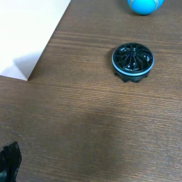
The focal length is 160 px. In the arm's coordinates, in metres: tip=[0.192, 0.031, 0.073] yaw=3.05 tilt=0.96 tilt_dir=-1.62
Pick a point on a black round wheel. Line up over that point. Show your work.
Black round wheel: at (133, 61)
Going straight down, the gripper lands at: (104, 166)
Gap right in the picture ≈ 0.039 m
Gap up in the picture ≈ 0.116 m
Picture right, in the arm's axes = (cos(yaw), sin(yaw)) = (cos(3.05), sin(3.05)) = (-0.996, 0.091)
Picture up, in the arm's axes = (-sin(yaw), cos(yaw)) = (-0.091, -0.996)
Move = gap right · picture right + gap up · picture up = 0.039 · (-0.996, 0.091) + 0.116 · (-0.091, -0.996) = (-0.049, -0.112) m
Goal = tip + move = (0.192, 0.031) + (-0.049, -0.112) = (0.143, -0.081) m
Length of the move = √((-0.049)² + (-0.112)²) = 0.122 m
Lined up before the move (within 0.02 m)? 0.122 ≥ 0.02, so no
